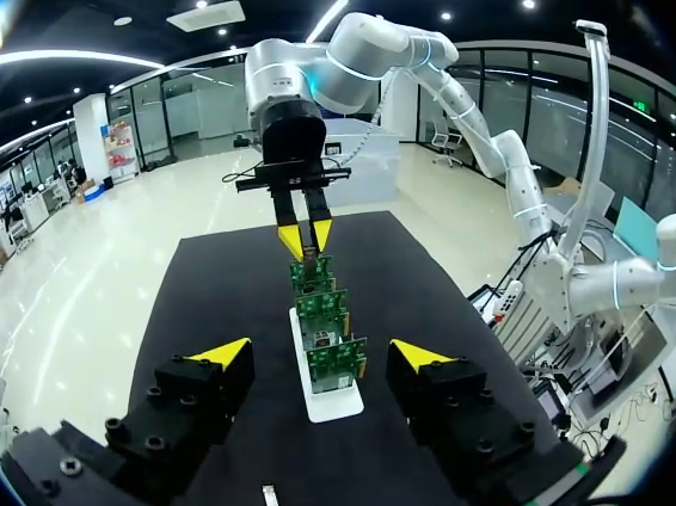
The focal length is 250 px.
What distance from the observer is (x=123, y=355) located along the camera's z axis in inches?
41.57

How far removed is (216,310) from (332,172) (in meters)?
0.368

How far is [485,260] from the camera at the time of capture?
1.919 m

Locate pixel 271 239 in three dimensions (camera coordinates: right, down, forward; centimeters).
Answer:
(-18.7, -3.9, 69.3)

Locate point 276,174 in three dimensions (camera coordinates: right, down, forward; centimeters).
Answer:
(-6.9, -8.9, 27.0)

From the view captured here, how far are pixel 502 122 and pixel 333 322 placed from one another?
467.4 centimetres

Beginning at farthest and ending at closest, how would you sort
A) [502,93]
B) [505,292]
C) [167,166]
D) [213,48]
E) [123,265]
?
[167,166], [213,48], [502,93], [123,265], [505,292]

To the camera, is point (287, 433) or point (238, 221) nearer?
point (287, 433)

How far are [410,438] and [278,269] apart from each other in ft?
1.486

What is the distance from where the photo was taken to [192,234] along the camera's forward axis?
220.7 centimetres

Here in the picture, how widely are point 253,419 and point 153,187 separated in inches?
181.89

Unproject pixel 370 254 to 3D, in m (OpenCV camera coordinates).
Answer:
(0.083, 0.005, 0.635)

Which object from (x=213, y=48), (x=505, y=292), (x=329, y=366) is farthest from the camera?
(x=213, y=48)

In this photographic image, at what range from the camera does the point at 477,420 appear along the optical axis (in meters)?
0.050

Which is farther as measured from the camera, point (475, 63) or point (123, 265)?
point (475, 63)

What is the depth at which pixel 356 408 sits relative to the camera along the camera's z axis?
31.3cm

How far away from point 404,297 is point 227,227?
2.202 metres

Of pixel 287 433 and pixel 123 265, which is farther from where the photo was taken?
pixel 123 265

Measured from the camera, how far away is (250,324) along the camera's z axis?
0.445 meters

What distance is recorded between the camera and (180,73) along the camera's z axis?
3662 mm

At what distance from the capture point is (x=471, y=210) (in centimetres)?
271.9

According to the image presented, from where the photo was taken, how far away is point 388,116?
489.5 centimetres

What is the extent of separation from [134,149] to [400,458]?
20.908ft
